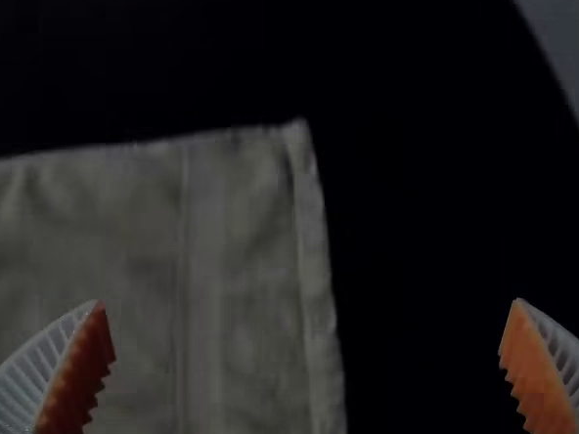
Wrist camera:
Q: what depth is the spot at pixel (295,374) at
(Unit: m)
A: 0.270 m.
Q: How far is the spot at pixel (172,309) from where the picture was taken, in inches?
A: 11.8 in.
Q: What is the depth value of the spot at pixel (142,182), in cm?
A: 35.5 cm.
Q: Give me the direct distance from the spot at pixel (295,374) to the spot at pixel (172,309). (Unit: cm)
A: 8.1 cm.
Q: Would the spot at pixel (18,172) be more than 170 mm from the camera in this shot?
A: Yep.
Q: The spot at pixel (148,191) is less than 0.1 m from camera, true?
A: Nope.
